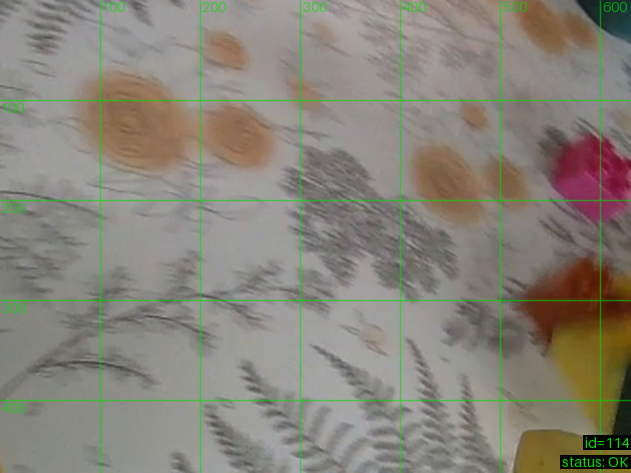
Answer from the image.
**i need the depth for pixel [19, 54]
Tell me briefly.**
From the lens, pixel [19, 54] is about 20.8 cm away.

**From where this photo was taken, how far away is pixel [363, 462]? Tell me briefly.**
Pixel [363, 462] is at a depth of 22.2 cm.

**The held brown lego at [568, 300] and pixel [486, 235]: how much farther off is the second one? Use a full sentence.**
The distance from the camera to pixel [486, 235] exceeds that to the held brown lego at [568, 300] by 6.0 cm.

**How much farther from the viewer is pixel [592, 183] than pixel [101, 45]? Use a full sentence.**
Taking pixel [101, 45] as the reference, pixel [592, 183] is farther away by 11.1 cm.

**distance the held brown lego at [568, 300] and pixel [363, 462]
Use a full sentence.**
The held brown lego at [568, 300] and pixel [363, 462] are 9.4 cm apart.

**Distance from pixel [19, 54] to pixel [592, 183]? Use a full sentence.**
A string stretched from pixel [592, 183] to pixel [19, 54] would measure 27.3 cm.

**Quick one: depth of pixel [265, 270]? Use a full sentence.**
Seen from the camera, pixel [265, 270] lies at a depth of 23.0 cm.

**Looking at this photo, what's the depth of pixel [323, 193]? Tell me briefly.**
The camera sees pixel [323, 193] at a depth of 26.0 cm.

